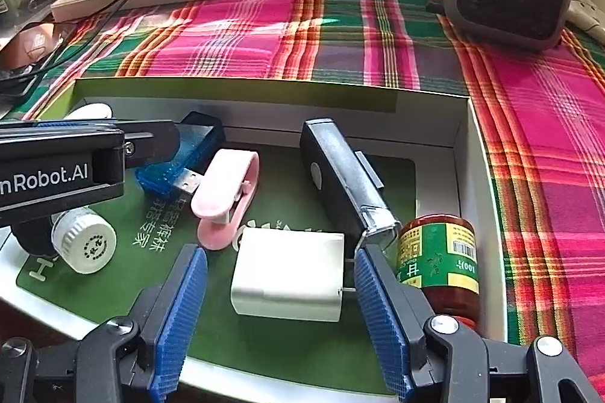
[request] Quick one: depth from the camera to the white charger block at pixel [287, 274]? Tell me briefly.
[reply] Somewhere near 12.8cm.
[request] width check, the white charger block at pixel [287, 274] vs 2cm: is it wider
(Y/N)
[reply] Y.
